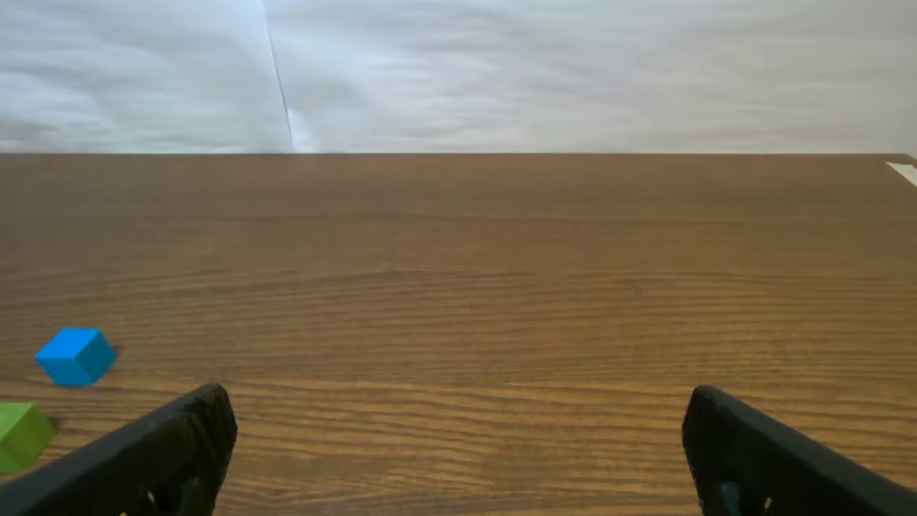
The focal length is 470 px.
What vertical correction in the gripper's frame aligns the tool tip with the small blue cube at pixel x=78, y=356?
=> Down: 4.7 inches.
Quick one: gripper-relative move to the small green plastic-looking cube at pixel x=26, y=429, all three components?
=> Left: 9.3 inches, down: 5.0 inches and forward: 4.1 inches.
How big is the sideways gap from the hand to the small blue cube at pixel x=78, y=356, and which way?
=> Left: 9.6 inches.
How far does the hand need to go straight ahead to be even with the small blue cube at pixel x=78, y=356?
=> About 6.1 inches.
